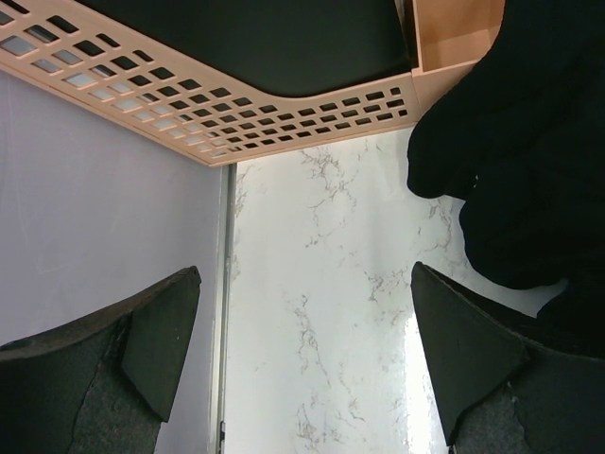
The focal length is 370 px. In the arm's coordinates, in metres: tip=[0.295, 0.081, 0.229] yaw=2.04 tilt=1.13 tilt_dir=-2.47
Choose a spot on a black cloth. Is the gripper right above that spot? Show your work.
Black cloth: pixel (522, 155)
Going straight down, the gripper lands at: (399, 291)
Offset right in the image ≈ 0.111 m
Offset up in the image ≈ 0.108 m
Image right, in the arm's axes = (cos(yaw), sin(yaw)) = (cos(2.04), sin(2.04)) = (-0.452, 0.892)
Image up, in the arm's axes = (-sin(yaw), cos(yaw)) = (-0.892, -0.452)
Move = offset right × image right + offset up × image up = 0.111 × (-0.452, 0.892) + 0.108 × (-0.892, -0.452) = (-0.147, 0.050) m
Target = tip + move = (0.295, 0.081) + (-0.147, 0.050) = (0.148, 0.131) m
Distance to move = √((-0.147)² + 0.050²) = 0.155 m
Lined up (within 0.02 m)? 0.155 ≥ 0.02, so no
